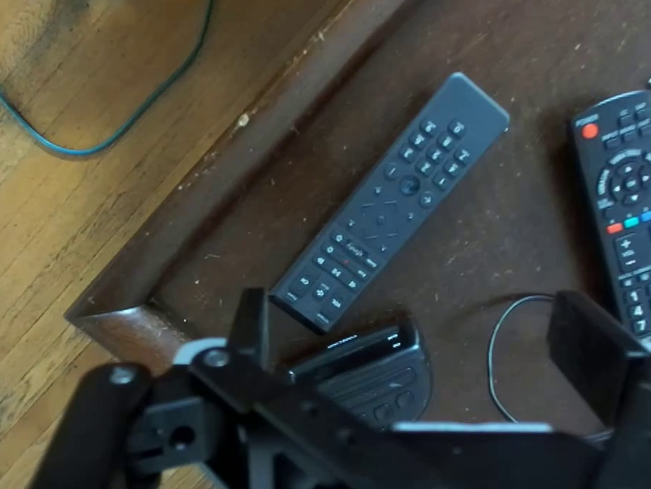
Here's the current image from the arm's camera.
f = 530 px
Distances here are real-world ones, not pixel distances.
Input: how far pixel x=516, y=248 from pixel x=49, y=469
Answer in a sentence.
Output: Measured point to point, pixel x=516, y=248 and pixel x=49, y=469 are 12.7 inches apart.
Input: distance from camera to pixel x=24, y=188? Answer in a sentence.
Output: Pixel x=24, y=188 appears at a camera distance of 37.9 inches.
Input: For this image, determine the depth of pixel x=516, y=248. Answer in a sentence.
Output: The image puts pixel x=516, y=248 at a depth of 14.0 inches.
Input: Which is closer to the camera if you compare pixel x=194, y=84 and pixel x=513, y=386? Answer in a sentence.
Output: The nearer to the camera, of pixel x=194, y=84 and pixel x=513, y=386, is pixel x=513, y=386.
Input: How far does pixel x=49, y=469 lie from the point of view of this shot? Answer in a sentence.
Output: In camera coordinates, pixel x=49, y=469 has a depth of 3.2 inches.
Input: Distance, pixel x=194, y=84 to pixel x=513, y=386? Answer in a sentence.
Output: The real-world distance between pixel x=194, y=84 and pixel x=513, y=386 is approximately 30.7 inches.
